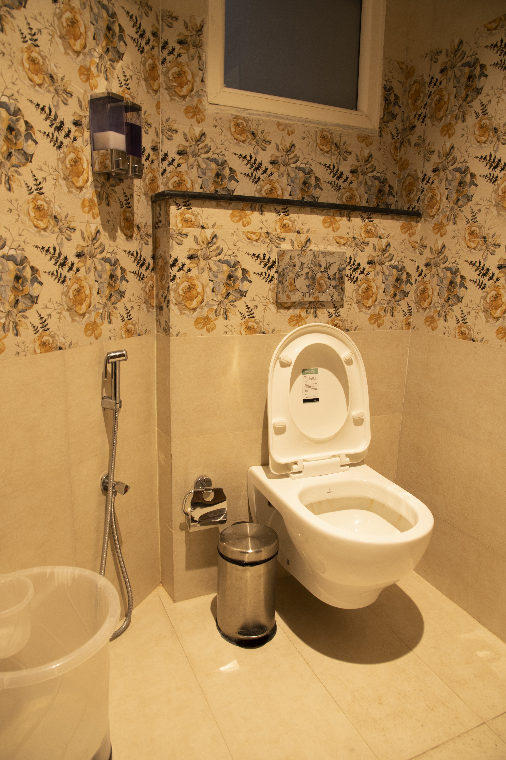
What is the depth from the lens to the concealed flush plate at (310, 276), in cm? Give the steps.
Edges: (276, 276), (345, 276)
True size across the line of sight ≈ 21.1 cm
Apparent size = 345 - 276 = 69 px
Focal length ≈ 510 px
Depth = focal length × true size / apparent size = 510 × 21.1 / 69 = 156.0 cm
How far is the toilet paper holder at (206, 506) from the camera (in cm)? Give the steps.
Edges: (202, 475), (202, 530)
True size across the line of sight ≈ 16.3 cm
Apparent size = 530 - 475 = 55 px
Depth = focal length × true size / apparent size = 510 × 16.3 / 55 = 151.1 cm
